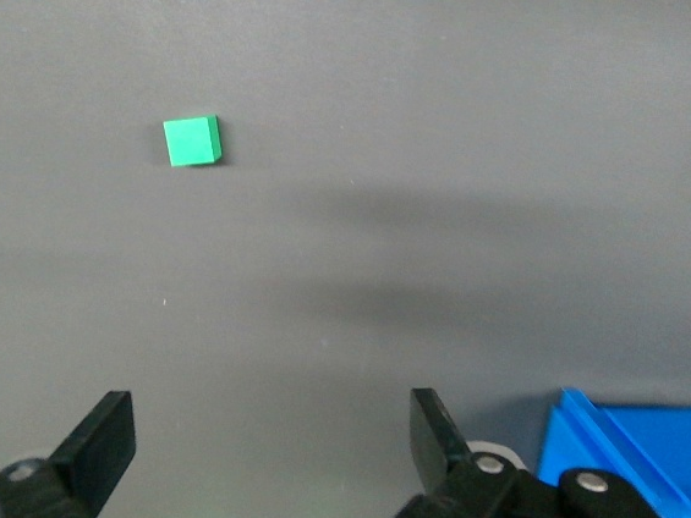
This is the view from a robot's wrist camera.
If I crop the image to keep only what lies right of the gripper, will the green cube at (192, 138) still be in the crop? No
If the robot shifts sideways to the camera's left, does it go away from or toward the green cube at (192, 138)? Toward
